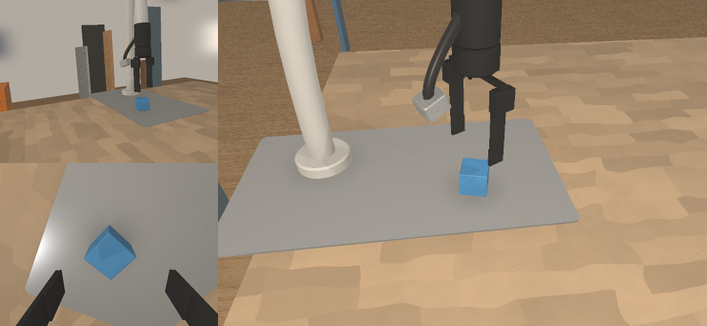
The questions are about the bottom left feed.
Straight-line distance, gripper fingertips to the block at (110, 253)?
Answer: It's 3.5 cm.
